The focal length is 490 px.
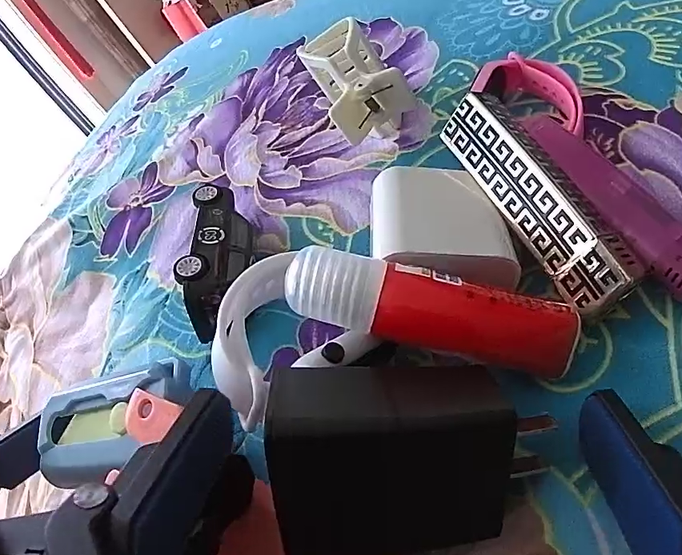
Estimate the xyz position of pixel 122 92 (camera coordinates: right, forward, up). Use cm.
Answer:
(-70.9, 136.9, 57.1)

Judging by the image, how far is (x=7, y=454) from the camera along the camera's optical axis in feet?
0.451

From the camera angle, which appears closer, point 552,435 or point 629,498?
point 629,498

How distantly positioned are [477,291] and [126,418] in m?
0.105

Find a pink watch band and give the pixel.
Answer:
(531, 81)

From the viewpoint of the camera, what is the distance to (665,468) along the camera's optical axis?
0.230 feet

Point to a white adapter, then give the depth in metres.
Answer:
(436,224), 0.136 metres

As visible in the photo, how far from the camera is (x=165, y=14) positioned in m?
1.199

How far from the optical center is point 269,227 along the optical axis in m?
0.218

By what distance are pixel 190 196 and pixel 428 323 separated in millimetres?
196

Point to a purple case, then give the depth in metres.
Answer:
(629, 200), 0.124 metres

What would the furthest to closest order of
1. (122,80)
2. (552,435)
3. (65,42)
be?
(122,80), (65,42), (552,435)

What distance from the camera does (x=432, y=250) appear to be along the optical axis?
12.9cm

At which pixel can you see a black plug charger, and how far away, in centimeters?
(389,465), 8.9 centimeters

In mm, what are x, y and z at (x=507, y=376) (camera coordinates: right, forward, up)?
(45, 128, -28)

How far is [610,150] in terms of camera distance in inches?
6.07

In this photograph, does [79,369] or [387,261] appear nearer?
[387,261]

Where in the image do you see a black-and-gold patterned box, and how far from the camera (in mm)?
[531, 200], 130 mm

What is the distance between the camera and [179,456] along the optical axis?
0.090m

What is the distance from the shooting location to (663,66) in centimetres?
15.9

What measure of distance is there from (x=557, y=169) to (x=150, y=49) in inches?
57.44

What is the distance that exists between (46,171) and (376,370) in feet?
5.621
